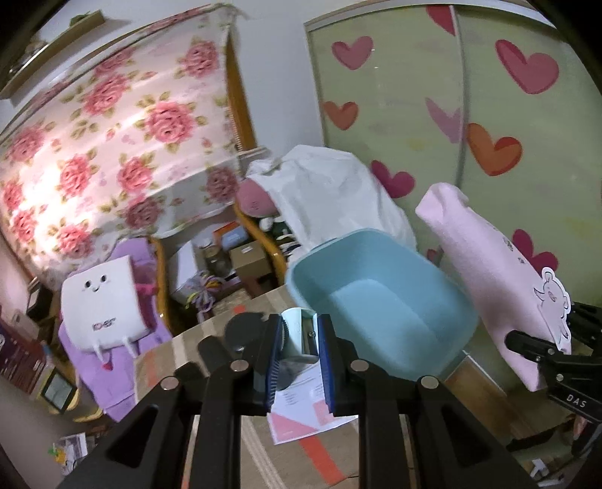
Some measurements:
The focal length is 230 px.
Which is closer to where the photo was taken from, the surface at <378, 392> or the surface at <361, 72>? The surface at <378, 392>.
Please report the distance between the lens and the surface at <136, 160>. About 731 millimeters.
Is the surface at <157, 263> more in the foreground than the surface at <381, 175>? Yes.
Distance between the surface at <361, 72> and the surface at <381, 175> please About 476 millimeters.
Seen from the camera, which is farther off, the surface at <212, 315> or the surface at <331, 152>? The surface at <331, 152>.
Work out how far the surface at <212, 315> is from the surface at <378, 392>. About 795 millimeters.
